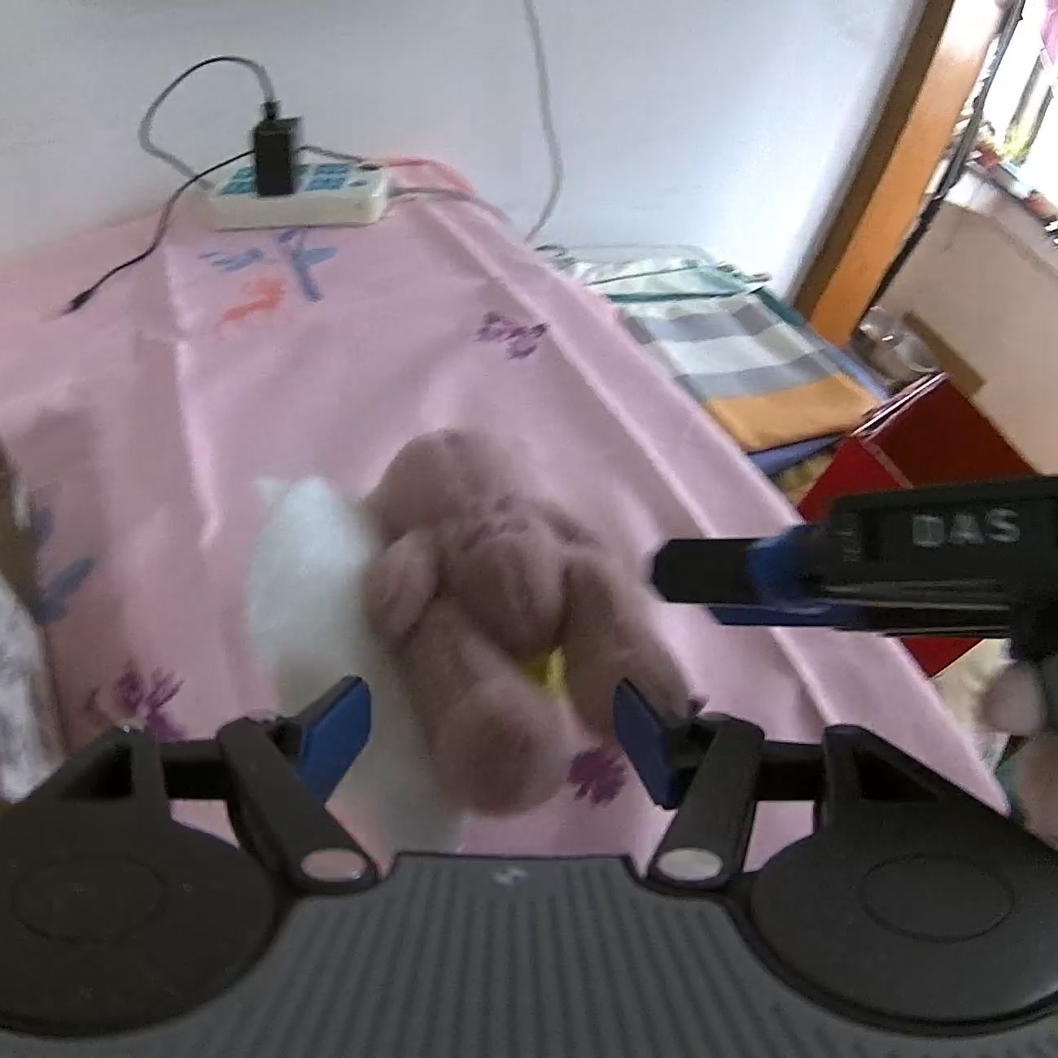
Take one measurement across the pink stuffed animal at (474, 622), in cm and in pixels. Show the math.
True size ≈ 8.2 cm
Opposite edges: (395, 658), (613, 560)
Apparent size = √((613 − 395)² + (658 − 560)²) = 239 px
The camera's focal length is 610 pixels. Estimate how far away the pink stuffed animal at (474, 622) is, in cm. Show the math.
Distance from the camera = focal length × true size / apparent size = 610 × 8.2 / 239 = 20.9 cm
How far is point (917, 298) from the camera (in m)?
1.951
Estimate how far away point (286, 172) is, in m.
0.425
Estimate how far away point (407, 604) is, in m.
0.197
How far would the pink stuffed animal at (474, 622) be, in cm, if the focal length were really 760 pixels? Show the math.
Distance from the camera = focal length × true size / apparent size = 760 × 8.2 / 239 = 26.1 cm
